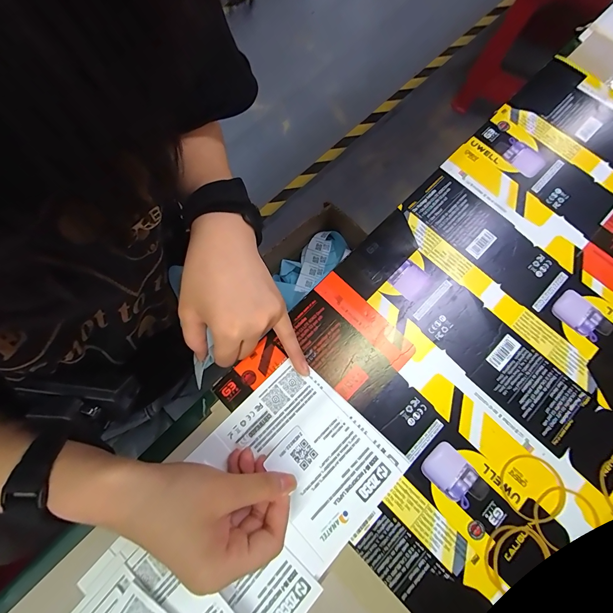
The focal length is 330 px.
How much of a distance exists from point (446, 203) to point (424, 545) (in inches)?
11.22

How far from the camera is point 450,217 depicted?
0.307m

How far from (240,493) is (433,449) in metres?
0.150

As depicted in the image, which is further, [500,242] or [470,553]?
[500,242]

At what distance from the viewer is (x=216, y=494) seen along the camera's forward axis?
19.1 cm

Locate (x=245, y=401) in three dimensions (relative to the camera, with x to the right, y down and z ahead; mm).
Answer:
(-49, 76, 261)

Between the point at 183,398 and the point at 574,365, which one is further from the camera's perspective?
the point at 183,398

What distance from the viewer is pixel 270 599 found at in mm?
220

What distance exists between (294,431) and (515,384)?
183 millimetres

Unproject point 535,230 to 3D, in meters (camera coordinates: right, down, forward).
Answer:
(0.212, -0.071, 0.303)

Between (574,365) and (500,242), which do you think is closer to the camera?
(574,365)

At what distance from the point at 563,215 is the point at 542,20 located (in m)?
1.139

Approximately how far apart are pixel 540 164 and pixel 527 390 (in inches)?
8.74

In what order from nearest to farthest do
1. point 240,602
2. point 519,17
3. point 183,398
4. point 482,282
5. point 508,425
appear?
point 240,602 < point 508,425 < point 482,282 < point 183,398 < point 519,17

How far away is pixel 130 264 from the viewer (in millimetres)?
217

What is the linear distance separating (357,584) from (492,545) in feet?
0.333

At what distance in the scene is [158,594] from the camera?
0.215 m

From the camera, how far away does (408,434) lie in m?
0.257

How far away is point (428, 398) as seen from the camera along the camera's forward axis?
0.867 ft

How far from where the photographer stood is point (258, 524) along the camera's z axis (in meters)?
0.214

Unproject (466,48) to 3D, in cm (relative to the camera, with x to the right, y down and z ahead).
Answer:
(61.6, -99.3, 126.0)

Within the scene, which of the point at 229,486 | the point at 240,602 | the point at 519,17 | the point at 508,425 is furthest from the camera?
the point at 519,17

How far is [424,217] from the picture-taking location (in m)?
0.306
